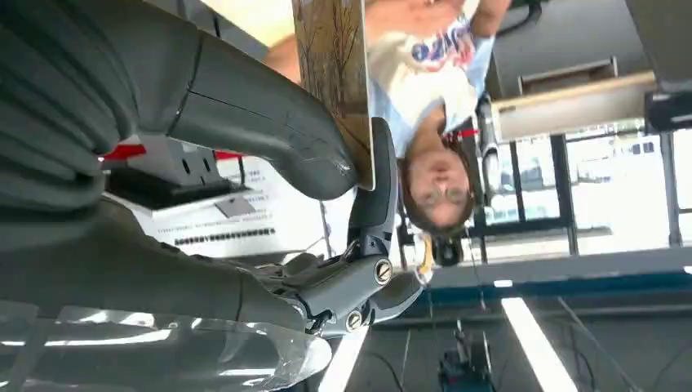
Of the spot at (414, 315) and the spot at (578, 352), the camera is farther from the spot at (414, 315).
The spot at (565, 264) sits 3.8 meters from the camera.
The 3D distance between the spot at (578, 352) and the spot at (371, 339) comes to 1.9 meters.
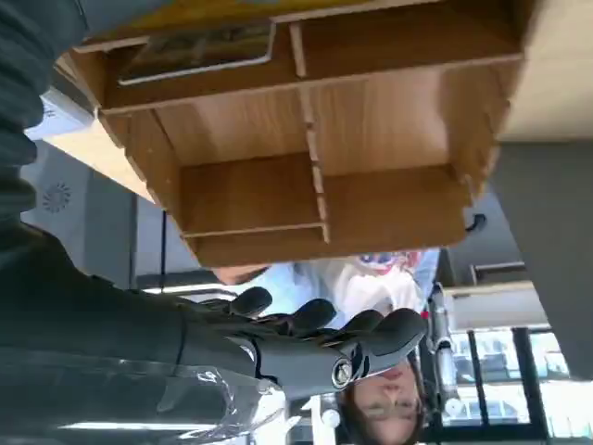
Of the spot at (393, 289) and the spot at (483, 49), the camera is farther from the spot at (393, 289).
The spot at (368, 240) sits 0.3 meters from the camera.
The 3D distance between the spot at (233, 249) and the spot at (368, 240) comes to 0.1 meters.
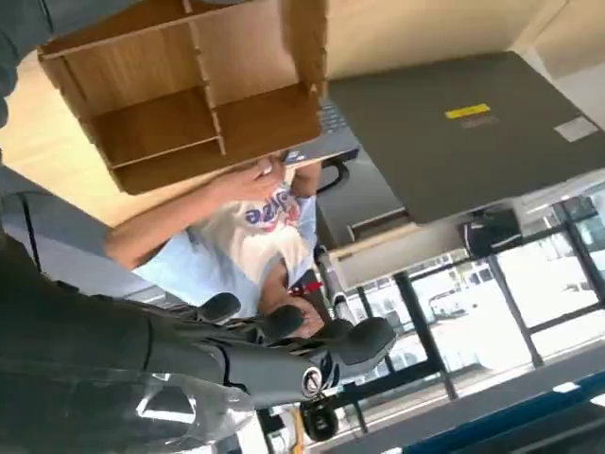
Of the spot at (93, 96) and the spot at (419, 309), the camera is farther from the spot at (419, 309).
The spot at (496, 285) sits 4.8 meters from the camera.
The 3D distance between the spot at (419, 309) and the spot at (93, 96) comes to 4.8 meters.
